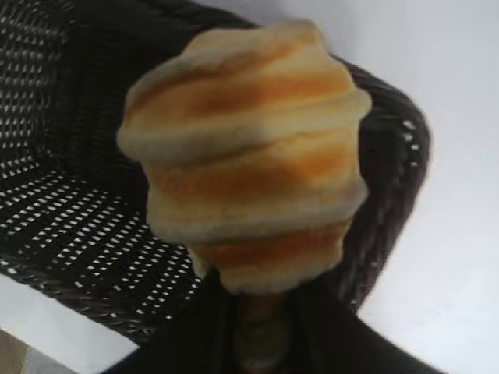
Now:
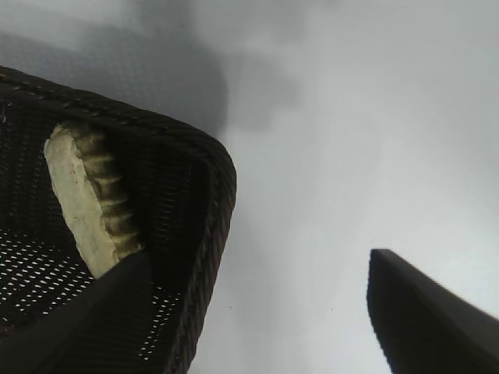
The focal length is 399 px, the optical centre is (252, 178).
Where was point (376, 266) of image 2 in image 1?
on the gripper
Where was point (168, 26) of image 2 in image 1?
out of view
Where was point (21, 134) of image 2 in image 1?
[145, 34]
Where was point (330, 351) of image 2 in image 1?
out of view
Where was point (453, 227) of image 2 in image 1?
out of view
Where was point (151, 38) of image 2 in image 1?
out of view
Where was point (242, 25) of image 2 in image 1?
out of view
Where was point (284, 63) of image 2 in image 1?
out of view
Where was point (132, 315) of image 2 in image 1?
on the gripper
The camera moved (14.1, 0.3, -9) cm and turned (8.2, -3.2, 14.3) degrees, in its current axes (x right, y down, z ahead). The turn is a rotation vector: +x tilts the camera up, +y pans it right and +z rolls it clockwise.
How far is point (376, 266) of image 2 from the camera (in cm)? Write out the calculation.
In image 1: it moves with the camera, so can't triangulate
Estimated depth ~ 11.3 cm
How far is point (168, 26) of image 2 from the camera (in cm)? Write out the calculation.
In image 1: out of view, so can't triangulate
Estimated depth ~ 34.9 cm
